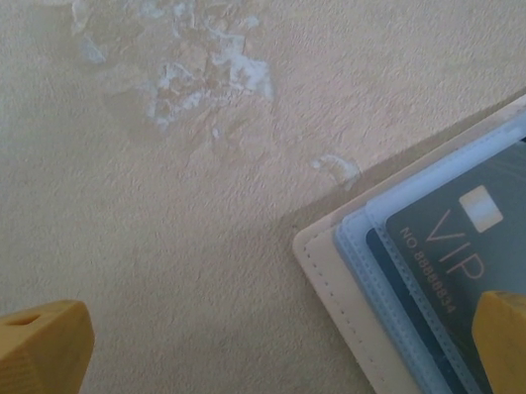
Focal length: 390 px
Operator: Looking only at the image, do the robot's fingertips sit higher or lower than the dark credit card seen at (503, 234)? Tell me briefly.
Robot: In the image, the robot's fingertips appear lower than the dark credit card seen at (503, 234).
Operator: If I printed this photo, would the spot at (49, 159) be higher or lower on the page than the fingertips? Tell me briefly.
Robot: The spot at (49, 159) is higher in the photo.
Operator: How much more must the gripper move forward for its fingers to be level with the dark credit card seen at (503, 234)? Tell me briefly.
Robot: It's 1.8 cm.
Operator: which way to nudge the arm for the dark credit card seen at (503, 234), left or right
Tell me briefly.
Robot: My answer: right.
